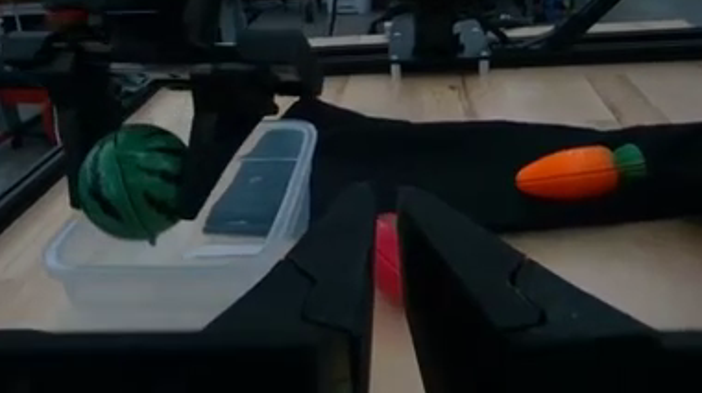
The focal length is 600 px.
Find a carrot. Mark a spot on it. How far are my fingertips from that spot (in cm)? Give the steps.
Where the fingertips would meet: pixel (388, 219), depth ≈ 11.0 cm
Carrot: pixel (580, 172), depth ≈ 44.3 cm
Ahead = object depth - fingertip depth = 44.3 - 11.0 = 33.3 cm
Right of the fingertips ≈ 17.4 cm
Down from the fingertips ≈ 2.4 cm
Distance = √(ahead² + right² + down²) = √(33.3² + 17.4² + 2.4²) = 37.6 cm
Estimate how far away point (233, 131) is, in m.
0.329
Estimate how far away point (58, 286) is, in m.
0.418
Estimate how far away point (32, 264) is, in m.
0.446
